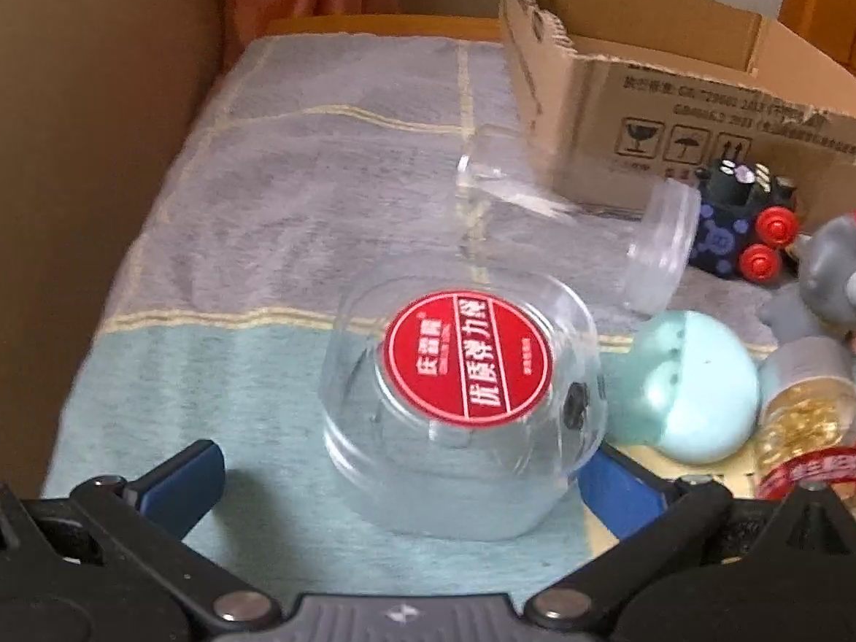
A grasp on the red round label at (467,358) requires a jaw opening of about 4.3 centimetres.
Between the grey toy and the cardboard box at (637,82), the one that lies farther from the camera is the cardboard box.
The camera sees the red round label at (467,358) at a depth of 13.2 centimetres.
